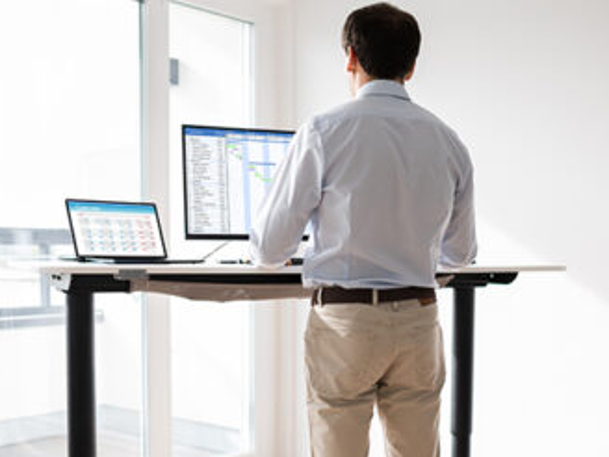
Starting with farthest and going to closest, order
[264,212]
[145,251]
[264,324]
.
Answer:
1. [264,324]
2. [145,251]
3. [264,212]

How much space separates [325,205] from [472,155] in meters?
1.35

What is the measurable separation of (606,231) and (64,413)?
1638 millimetres

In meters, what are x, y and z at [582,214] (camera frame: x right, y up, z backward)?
(0.80, 0.04, -2.82)

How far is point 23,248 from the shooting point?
9.01ft

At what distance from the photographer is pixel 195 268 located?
6.32 ft

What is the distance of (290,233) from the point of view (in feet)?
5.95

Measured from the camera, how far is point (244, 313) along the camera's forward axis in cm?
348

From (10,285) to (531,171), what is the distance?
1.54m

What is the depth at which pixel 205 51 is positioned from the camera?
3.32 metres

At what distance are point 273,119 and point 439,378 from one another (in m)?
1.73

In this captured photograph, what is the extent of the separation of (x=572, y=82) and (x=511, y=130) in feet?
0.77

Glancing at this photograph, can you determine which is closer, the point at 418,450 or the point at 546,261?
the point at 418,450

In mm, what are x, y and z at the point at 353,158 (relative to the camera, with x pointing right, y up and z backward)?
(88, 124, -1762)

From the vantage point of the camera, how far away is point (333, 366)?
1.84m

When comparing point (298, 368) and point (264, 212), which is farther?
point (298, 368)

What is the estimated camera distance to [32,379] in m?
2.78

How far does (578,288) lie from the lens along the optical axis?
2831 mm

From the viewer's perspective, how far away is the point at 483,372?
3053mm

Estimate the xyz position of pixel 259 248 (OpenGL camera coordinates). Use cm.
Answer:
(-9, -4, -186)

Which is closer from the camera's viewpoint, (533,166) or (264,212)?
(264,212)

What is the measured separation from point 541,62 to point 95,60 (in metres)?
1.33

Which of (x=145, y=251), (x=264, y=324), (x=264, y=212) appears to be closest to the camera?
(x=264, y=212)
